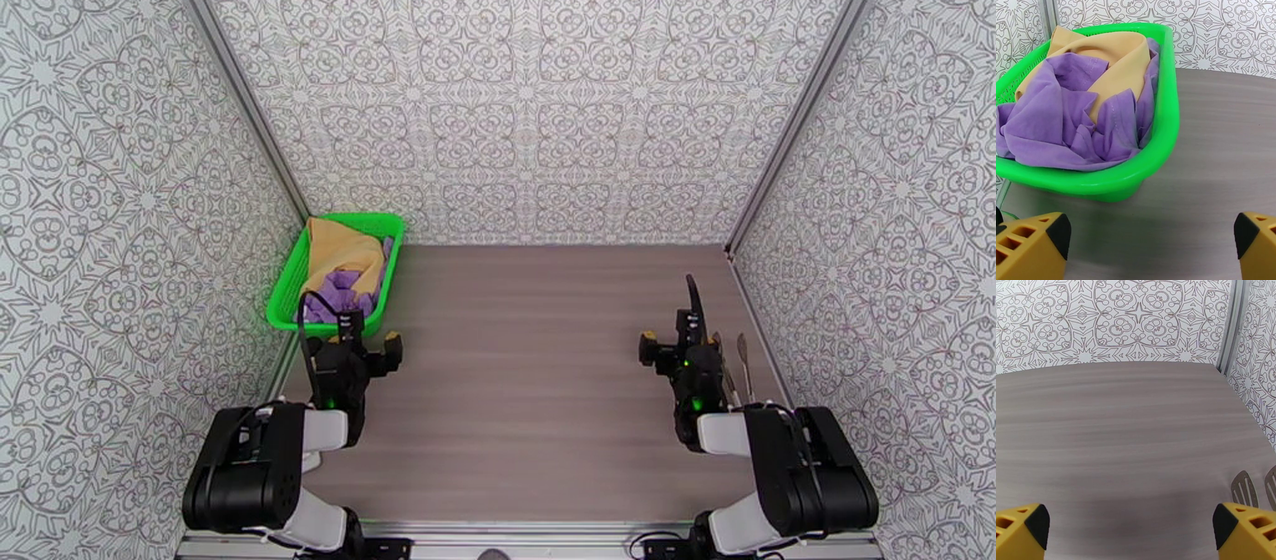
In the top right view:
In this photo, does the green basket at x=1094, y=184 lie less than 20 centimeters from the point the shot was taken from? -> yes
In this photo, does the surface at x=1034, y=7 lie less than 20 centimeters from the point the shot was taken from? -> no
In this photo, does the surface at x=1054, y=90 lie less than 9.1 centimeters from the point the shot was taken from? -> no
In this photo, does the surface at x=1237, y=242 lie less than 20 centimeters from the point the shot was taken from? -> yes
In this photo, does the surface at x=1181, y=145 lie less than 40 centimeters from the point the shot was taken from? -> yes
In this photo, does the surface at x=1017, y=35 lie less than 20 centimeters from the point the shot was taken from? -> no
